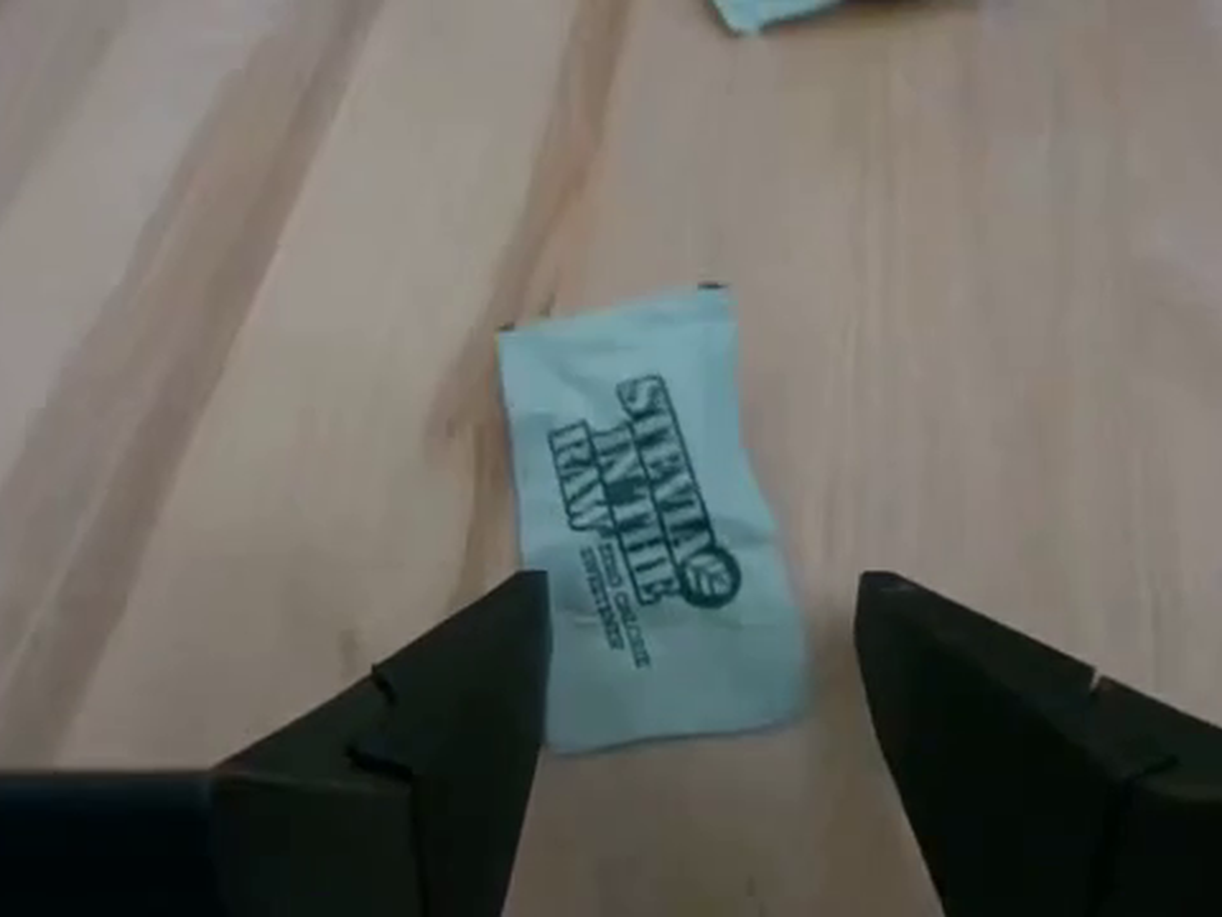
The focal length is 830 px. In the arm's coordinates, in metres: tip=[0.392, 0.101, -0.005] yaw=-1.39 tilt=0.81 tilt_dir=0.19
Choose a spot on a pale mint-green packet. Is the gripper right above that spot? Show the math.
Pale mint-green packet: pixel (647, 520)
Going straight down, the gripper lands at: (699, 605)
Error right in the picture ≈ -0.007 m
Error up in the picture ≈ 0.012 m
Picture right, in the arm's axes = (cos(yaw), sin(yaw)) = (cos(-1.39), sin(-1.39)) = (0.180, -0.984)
Picture up, in the arm's axes = (-sin(yaw), cos(yaw)) = (0.984, 0.180)
Move = error right × picture right + error up × picture up = -0.007 × (0.180, -0.984) + 0.012 × (0.984, 0.180) = (0.011, 0.009) m
Target = tip + move = (0.392, 0.101) + (0.011, 0.009) = (0.403, 0.110) m
Distance to move = √(0.011² + 0.009²) = 0.014 m
Lined up (within 0.02 m)? 0.014 < 0.02, so yes
